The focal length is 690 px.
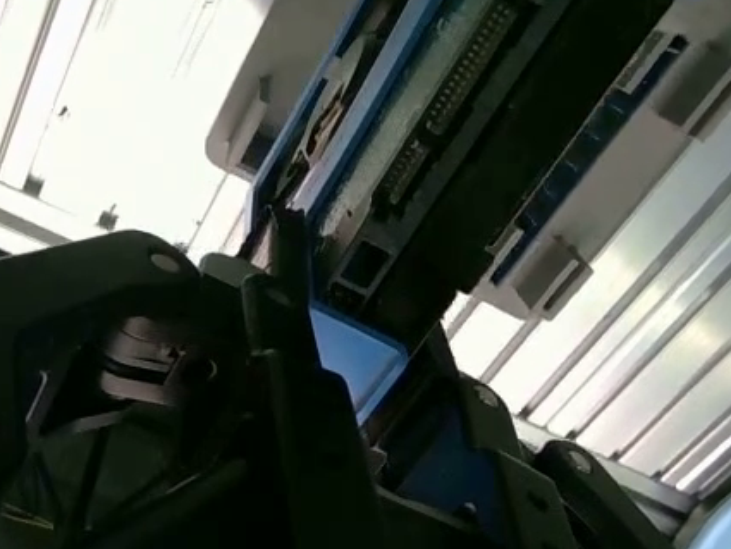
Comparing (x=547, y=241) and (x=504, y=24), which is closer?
(x=504, y=24)

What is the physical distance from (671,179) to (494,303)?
111 millimetres

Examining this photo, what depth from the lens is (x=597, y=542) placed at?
107 mm

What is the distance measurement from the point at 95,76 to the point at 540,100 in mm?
264

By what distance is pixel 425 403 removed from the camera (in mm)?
131

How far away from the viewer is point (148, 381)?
102mm

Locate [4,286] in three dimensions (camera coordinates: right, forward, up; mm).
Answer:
(-45, 81, -1)

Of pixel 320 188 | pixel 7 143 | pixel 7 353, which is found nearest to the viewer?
pixel 7 353

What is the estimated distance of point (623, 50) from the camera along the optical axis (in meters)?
0.11

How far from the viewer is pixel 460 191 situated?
0.11m

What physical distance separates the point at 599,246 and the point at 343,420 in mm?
328

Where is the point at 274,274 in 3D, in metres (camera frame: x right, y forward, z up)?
(-0.016, 0.120, 0.000)

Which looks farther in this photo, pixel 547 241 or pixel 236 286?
pixel 547 241

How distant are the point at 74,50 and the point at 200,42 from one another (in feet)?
0.19

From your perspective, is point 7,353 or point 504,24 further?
point 504,24

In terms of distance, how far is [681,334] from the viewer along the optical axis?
42.6 cm

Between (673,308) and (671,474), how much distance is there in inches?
5.38

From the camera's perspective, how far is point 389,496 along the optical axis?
90mm

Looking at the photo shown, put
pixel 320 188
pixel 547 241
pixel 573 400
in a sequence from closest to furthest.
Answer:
pixel 320 188, pixel 547 241, pixel 573 400

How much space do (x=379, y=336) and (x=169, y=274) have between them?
39 mm

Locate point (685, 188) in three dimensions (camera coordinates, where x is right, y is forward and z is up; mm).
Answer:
(168, 381, 45)

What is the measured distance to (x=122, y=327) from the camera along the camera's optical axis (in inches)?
3.87

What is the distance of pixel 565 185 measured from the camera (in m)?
0.34
